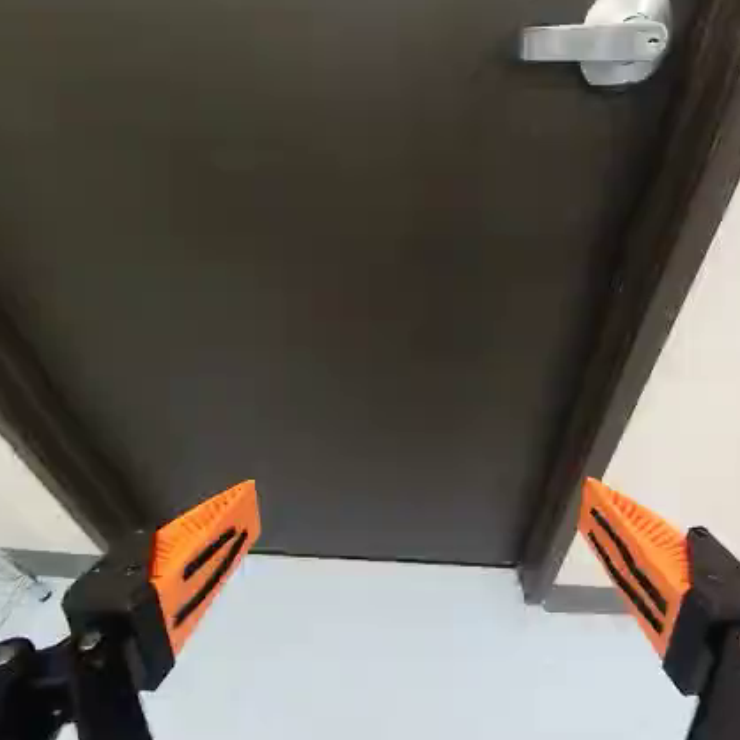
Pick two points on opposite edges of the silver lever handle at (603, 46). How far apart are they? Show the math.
True size ≈ 6.6 cm
Edge pixels: (586, 13), (623, 86)
Size in the image = sqrt((623 - 586)^2 + (86 - 13)^2) = 82 px
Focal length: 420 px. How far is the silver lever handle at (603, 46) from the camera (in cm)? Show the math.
Distance from the camera = focal length * true size / size in the image = 420 * 6.6 / 82 = 33.8 cm
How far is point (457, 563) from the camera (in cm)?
110.3
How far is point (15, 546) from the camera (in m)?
1.054
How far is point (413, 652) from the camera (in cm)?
95.8
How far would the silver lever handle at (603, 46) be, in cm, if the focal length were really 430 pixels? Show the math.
Distance from the camera = focal length * true size / size in the image = 430 * 6.6 / 82 = 34.6 cm
